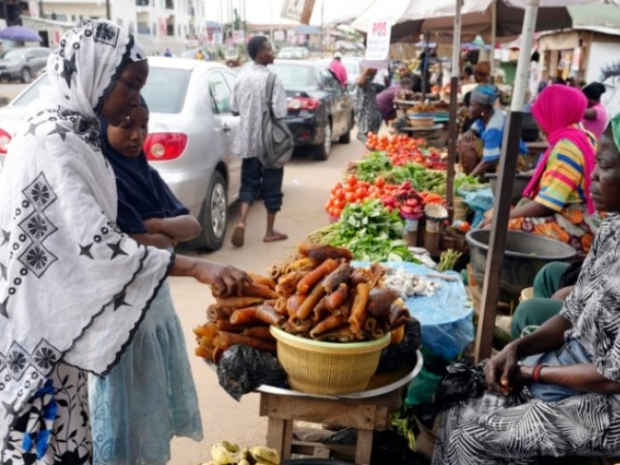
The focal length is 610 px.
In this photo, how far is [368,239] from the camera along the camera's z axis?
4.62 m

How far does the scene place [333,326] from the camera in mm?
2141

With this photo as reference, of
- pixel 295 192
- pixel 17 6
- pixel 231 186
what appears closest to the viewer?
pixel 231 186

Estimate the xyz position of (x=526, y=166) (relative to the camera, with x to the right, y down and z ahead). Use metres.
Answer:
(2.65, -0.80, 7.33)

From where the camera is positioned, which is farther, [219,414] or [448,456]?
[219,414]

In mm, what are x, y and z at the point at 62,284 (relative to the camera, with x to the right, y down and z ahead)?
(-721, 152, 1791)

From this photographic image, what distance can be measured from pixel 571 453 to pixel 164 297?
5.45 feet

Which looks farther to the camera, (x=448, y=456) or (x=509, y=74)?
(x=509, y=74)

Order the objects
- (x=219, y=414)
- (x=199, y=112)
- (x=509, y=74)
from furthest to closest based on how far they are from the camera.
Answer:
(x=509, y=74) > (x=199, y=112) > (x=219, y=414)

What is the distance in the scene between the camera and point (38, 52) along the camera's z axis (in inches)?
1172

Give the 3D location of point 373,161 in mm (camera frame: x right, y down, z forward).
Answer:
(756, -851, 7205)

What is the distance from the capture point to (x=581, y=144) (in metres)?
3.89

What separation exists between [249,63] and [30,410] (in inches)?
213

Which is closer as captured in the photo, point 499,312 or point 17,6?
point 499,312

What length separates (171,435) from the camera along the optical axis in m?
2.64

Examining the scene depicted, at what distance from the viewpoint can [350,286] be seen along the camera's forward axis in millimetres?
2301

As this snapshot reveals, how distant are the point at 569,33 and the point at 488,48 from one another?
4.14m

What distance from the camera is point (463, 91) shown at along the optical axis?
473 inches

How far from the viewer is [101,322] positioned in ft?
6.02

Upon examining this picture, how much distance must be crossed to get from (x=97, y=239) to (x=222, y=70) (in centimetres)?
591

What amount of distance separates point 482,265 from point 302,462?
1.77m

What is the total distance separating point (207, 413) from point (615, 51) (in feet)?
48.0

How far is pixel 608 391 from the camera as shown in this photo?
2103 mm
